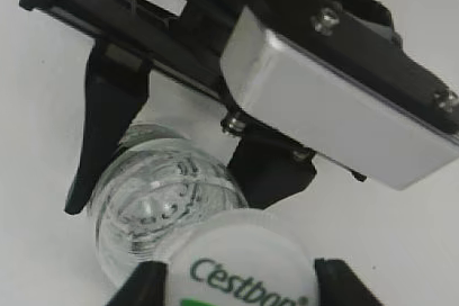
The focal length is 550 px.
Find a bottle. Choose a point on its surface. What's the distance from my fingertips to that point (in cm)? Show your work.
Where the fingertips would meet: at (242, 305), depth ≈ 12.1 cm
Bottle: at (161, 187), depth ≈ 21.4 cm
Forward = object depth − fingertip depth = 21.4 − 12.1 = 9.3 cm
Right of the fingertips ≈ -3.2 cm
Down from the fingertips ≈ -2.7 cm
Total distance = √(forward² + right² + down²) = √(9.3² + (-3.2)² + (-2.7)²) = 10.2 cm
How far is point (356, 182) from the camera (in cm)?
37.1
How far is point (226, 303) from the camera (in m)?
0.10
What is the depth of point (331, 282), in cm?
10.5
